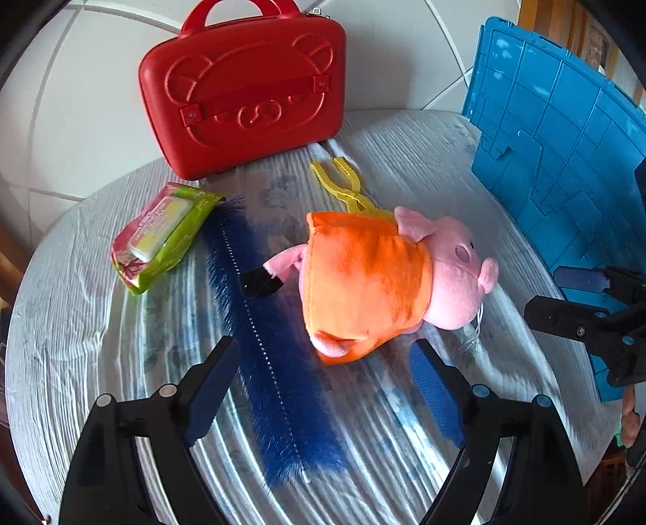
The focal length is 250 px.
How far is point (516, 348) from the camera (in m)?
0.206
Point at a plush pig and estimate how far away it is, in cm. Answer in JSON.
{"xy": [371, 278], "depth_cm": 17.0}
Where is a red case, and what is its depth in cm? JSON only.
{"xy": [232, 93], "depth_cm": 23.4}
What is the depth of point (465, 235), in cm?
20.3
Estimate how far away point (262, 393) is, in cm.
18.8
